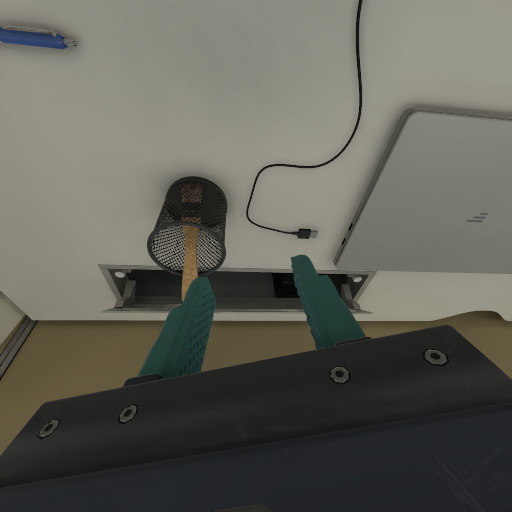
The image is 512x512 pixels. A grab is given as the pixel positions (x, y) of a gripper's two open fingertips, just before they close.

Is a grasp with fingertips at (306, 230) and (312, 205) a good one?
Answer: No

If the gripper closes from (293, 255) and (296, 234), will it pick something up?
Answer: No

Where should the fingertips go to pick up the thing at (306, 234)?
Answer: [[298, 242], [302, 222]]

